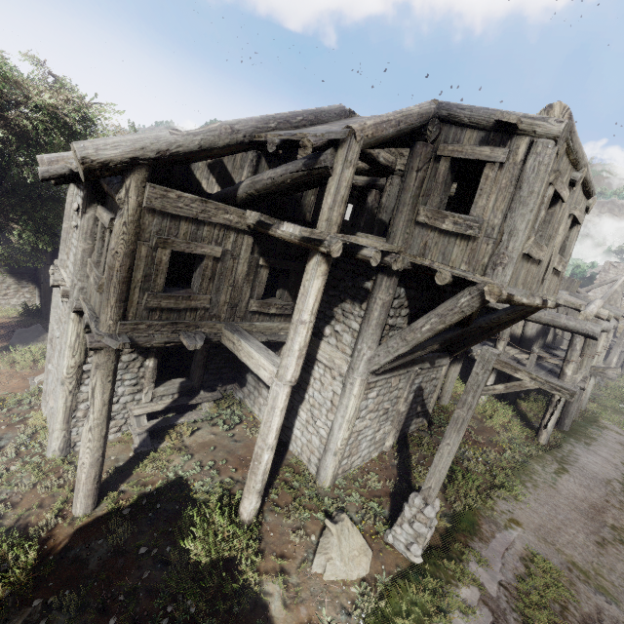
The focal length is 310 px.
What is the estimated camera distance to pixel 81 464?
253 inches

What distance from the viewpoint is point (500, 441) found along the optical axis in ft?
37.8

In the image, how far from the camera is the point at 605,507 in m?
9.12

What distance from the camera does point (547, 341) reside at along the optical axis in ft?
55.8

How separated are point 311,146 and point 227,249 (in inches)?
117

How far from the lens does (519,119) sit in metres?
5.13

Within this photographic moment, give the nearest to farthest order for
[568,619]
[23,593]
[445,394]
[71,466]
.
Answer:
1. [23,593]
2. [568,619]
3. [71,466]
4. [445,394]

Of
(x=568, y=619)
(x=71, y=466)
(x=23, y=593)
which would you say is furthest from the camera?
(x=71, y=466)

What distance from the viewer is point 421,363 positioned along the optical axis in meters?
9.42

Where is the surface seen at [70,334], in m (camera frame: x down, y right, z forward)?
(0.55, -5.77, 7.46)

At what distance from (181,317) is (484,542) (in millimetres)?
8614

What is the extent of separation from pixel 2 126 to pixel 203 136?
10529 mm

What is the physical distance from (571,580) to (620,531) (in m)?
3.13

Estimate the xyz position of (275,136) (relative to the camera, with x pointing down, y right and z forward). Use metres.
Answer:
(-3.29, -0.68, 5.84)

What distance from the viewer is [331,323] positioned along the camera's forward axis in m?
8.15

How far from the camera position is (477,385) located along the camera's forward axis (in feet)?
19.7

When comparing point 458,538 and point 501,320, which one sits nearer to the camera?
point 458,538

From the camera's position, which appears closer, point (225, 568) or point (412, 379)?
point (225, 568)

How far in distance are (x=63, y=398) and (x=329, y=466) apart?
6.87 meters

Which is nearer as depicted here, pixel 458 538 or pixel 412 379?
pixel 458 538

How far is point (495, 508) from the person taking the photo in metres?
8.28

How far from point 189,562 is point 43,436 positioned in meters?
6.06

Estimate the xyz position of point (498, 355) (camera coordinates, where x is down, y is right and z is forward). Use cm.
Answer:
(81, 351, 586)
